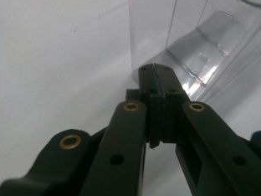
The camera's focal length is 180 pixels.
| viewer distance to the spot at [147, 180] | 4.7 inches |
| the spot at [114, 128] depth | 2.7 inches |
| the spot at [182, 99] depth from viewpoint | 3.4 inches |
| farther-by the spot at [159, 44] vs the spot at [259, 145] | 4.4 inches |
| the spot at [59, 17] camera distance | 7.2 inches |
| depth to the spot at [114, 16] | 7.2 inches |
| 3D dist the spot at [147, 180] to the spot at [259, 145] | 3.1 inches |
